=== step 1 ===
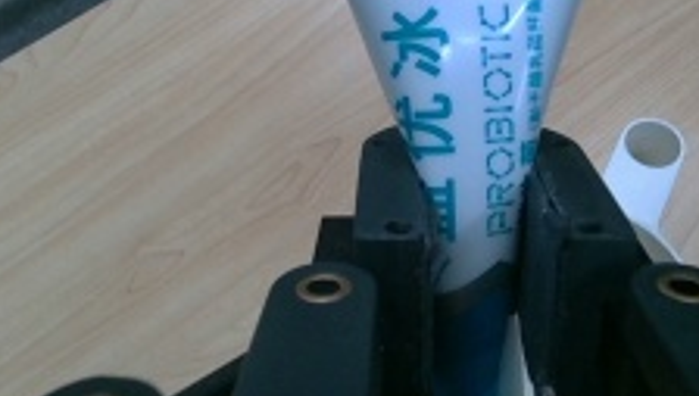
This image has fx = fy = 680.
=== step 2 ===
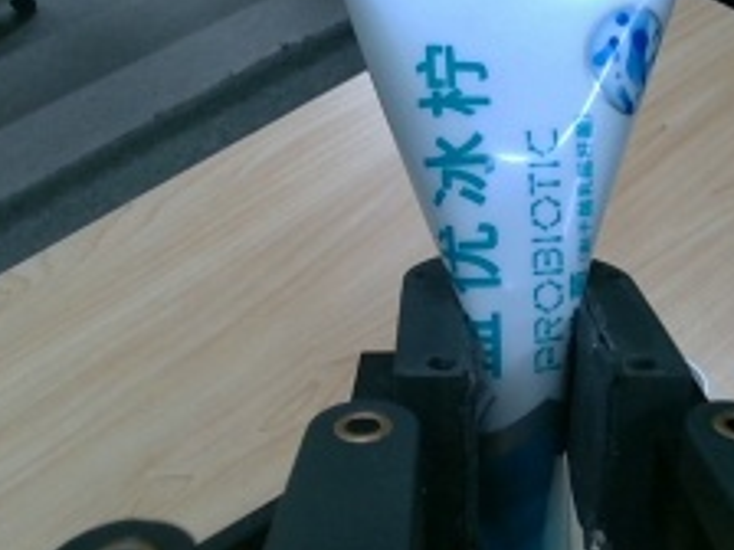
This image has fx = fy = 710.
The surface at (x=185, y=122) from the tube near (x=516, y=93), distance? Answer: 144.6 centimetres
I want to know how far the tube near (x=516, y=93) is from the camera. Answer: 7.5 centimetres
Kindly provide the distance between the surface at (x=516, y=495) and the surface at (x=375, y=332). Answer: 28.5 centimetres
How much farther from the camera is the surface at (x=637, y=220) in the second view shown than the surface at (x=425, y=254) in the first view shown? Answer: 31.4 centimetres
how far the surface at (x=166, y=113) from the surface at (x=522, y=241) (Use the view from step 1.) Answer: 32.7 centimetres
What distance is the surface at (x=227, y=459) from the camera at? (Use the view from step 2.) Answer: 34.8 centimetres
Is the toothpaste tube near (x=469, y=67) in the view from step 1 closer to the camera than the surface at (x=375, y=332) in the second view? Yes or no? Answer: yes
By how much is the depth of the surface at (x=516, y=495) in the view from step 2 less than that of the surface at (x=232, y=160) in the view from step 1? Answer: 27.5 centimetres
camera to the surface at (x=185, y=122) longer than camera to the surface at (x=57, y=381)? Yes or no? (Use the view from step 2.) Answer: yes
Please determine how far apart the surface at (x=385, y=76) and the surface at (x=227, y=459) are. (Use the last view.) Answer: 29.8 centimetres
